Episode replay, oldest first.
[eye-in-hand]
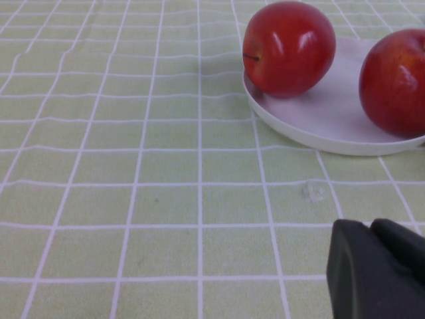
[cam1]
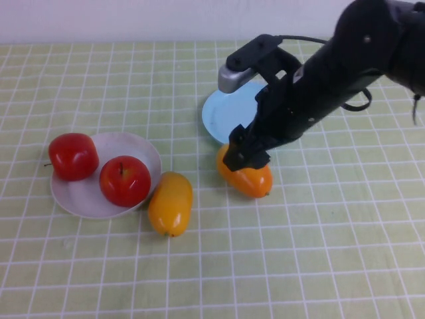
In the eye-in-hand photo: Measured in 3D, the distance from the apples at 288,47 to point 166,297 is 0.216m.
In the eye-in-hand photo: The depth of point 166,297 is 0.229m.
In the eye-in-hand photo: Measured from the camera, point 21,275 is 0.238m away.
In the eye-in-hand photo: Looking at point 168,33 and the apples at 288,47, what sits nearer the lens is the apples at 288,47.
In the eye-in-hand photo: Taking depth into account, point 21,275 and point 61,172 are 0.088m apart.
